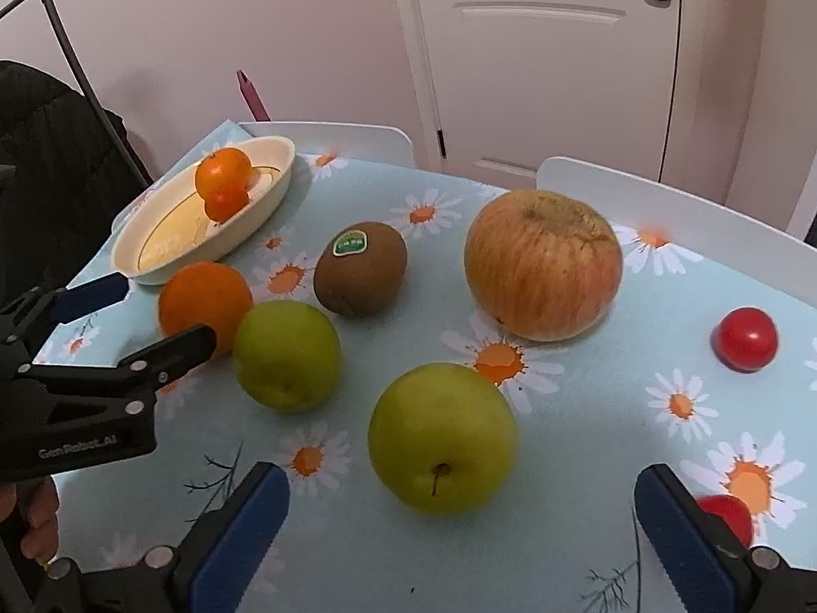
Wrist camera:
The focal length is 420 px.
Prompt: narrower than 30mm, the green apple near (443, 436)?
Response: no

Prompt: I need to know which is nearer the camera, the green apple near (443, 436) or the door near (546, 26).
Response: the green apple

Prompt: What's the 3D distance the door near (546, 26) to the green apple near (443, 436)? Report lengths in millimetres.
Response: 1136mm

